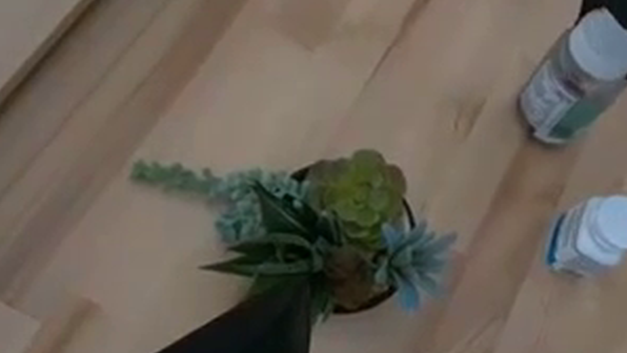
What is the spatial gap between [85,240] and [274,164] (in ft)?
0.450

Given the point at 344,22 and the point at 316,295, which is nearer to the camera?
the point at 316,295

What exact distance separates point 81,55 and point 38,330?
195mm

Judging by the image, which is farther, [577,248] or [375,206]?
[577,248]

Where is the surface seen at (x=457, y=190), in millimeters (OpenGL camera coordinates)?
(115, -11, -534)

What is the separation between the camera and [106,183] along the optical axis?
50.0 cm

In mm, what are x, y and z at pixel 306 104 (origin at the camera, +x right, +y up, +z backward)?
(-4, 56, -540)

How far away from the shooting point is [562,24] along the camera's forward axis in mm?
602

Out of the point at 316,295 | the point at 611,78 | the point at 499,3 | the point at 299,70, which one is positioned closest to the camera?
the point at 316,295

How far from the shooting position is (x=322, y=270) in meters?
0.407

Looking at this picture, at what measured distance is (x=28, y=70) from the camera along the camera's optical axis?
0.518 meters

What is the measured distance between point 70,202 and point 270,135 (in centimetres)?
14.3

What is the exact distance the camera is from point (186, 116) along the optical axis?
0.524 metres

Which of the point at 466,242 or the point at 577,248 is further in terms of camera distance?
the point at 466,242

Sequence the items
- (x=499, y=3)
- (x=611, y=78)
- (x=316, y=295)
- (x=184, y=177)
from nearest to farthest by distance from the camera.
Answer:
1. (x=316, y=295)
2. (x=611, y=78)
3. (x=184, y=177)
4. (x=499, y=3)

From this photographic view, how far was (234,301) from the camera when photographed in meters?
0.485

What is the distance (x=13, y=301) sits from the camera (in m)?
0.469

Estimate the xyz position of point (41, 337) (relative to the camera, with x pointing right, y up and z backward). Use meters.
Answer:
(-0.170, -0.102, -0.464)

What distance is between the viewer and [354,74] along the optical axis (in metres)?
0.554

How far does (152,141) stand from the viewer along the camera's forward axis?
514mm

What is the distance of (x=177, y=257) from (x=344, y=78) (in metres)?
0.188

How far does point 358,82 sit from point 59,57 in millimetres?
216

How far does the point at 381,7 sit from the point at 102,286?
30.9 cm
